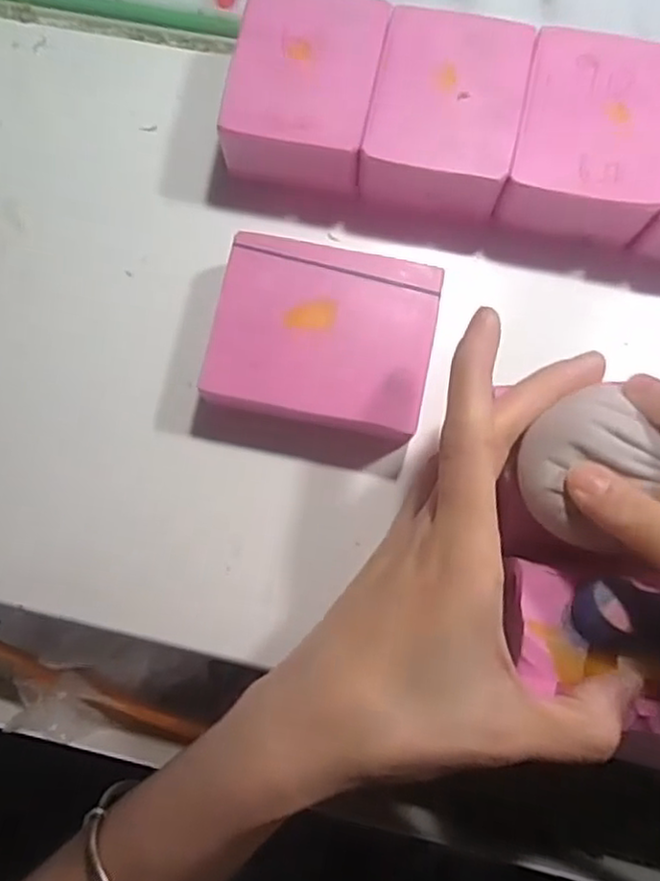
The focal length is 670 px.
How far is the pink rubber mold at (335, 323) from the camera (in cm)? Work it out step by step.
Edge pixels: (213, 317), (430, 361)
Physical size ≈ 8.7 cm
Apparent size = √((430 − 213)² + (361 − 317)²) = 221 px
Depth = focal length × physical size ÷ apparent size = 670 × 8.7 ÷ 221 = 26.4 cm
